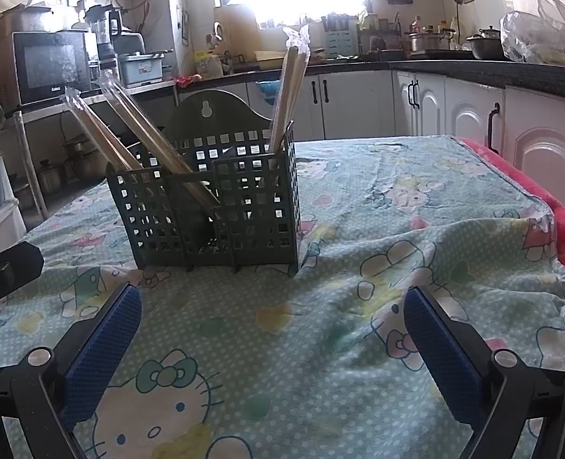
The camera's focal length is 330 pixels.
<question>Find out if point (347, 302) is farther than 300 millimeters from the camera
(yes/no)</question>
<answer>No.</answer>
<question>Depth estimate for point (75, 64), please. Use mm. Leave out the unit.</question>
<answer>971</answer>
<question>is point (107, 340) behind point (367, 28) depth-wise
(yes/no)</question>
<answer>No.</answer>
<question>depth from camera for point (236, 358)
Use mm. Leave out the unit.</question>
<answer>208</answer>
